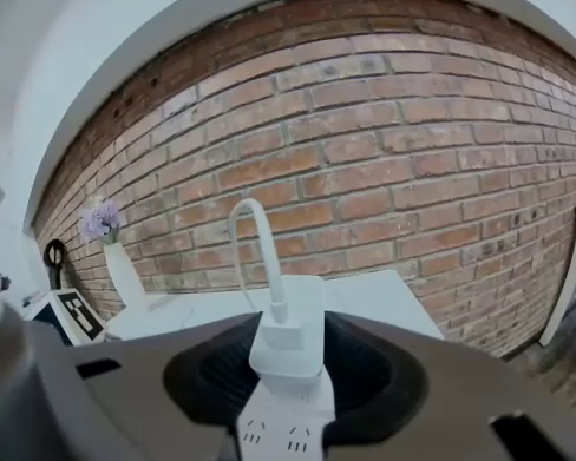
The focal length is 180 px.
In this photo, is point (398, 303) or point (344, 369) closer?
point (344, 369)

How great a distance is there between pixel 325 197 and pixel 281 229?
0.391 ft

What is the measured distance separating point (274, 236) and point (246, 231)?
0.069 m

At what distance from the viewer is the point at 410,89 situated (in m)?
0.272

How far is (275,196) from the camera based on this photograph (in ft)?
1.252

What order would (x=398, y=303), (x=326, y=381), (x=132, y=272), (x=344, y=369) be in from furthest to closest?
(x=132, y=272)
(x=398, y=303)
(x=326, y=381)
(x=344, y=369)

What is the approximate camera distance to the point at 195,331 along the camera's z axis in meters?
0.071

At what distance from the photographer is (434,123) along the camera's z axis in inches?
11.07

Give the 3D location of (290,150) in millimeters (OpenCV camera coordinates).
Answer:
(5, -167, 351)

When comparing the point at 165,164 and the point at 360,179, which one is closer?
the point at 360,179

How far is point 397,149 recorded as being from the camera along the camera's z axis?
1.027 feet

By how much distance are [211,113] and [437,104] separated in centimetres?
51.5

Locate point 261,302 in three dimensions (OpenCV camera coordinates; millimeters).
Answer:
(-61, 163, 387)

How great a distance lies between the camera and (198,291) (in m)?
0.496

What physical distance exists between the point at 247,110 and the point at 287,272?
0.387 m

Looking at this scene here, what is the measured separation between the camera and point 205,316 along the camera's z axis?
14.70 inches

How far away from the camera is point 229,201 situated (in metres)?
0.403

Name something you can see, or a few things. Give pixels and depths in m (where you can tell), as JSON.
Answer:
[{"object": "charger", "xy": [289, 331], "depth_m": 0.076}, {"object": "strip", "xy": [282, 449]}]
